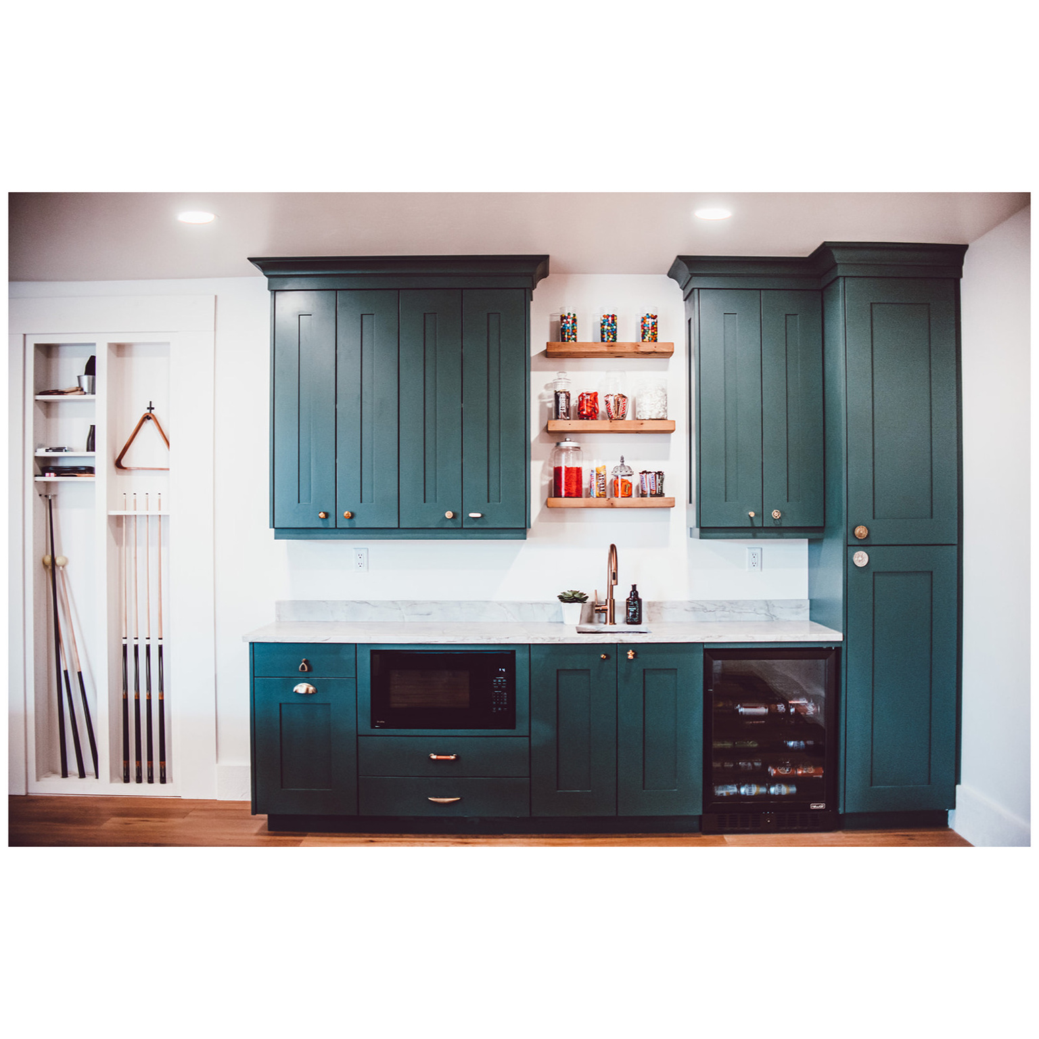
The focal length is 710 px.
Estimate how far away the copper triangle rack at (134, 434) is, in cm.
358.0
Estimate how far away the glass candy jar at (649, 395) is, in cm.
333.4
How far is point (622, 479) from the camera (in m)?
3.348
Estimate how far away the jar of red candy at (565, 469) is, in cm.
332.6
